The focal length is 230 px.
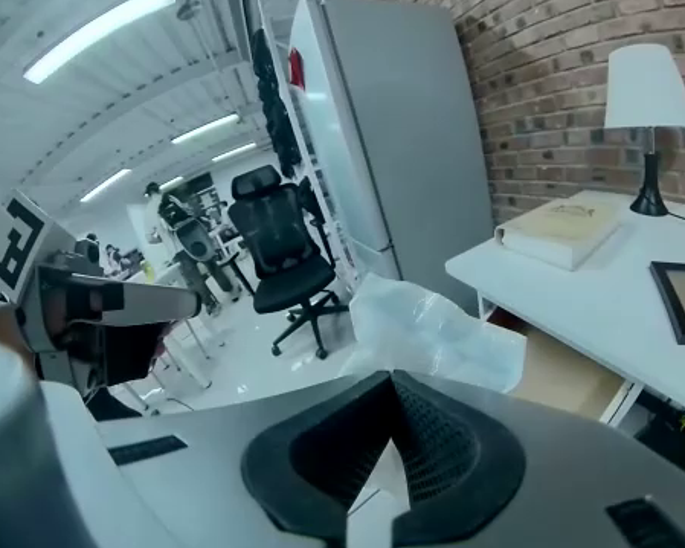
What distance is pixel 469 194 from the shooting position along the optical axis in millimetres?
760

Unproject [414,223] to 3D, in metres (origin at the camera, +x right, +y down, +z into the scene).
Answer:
(0.239, -0.171, 0.739)

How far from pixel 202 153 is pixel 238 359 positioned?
3.965 metres

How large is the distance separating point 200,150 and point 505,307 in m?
5.098

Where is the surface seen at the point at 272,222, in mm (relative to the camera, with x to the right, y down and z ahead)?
(-497, -354, 1608)

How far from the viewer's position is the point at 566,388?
276mm

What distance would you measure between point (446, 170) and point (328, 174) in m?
0.502

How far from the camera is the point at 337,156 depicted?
72.3 cm

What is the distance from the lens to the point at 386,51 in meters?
0.522

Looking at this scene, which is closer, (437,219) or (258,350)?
(437,219)

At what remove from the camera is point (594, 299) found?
0.587ft

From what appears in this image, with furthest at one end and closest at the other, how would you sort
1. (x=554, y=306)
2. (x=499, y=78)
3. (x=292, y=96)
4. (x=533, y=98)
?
(x=292, y=96)
(x=499, y=78)
(x=533, y=98)
(x=554, y=306)

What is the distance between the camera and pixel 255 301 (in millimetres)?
1343

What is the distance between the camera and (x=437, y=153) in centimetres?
67.4

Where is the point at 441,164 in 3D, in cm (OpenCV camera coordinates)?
(33.2, -38.4, 69.2)

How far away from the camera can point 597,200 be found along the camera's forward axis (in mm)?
357

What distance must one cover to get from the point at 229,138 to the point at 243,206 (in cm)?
336.9

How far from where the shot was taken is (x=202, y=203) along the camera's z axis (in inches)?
175.59

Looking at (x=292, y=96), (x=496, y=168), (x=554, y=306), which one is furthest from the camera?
(x=292, y=96)

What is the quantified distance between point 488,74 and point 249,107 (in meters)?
4.179

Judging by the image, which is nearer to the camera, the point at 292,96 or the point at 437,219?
the point at 437,219

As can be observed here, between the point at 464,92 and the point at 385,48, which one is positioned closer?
the point at 385,48

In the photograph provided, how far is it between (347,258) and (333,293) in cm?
66.1
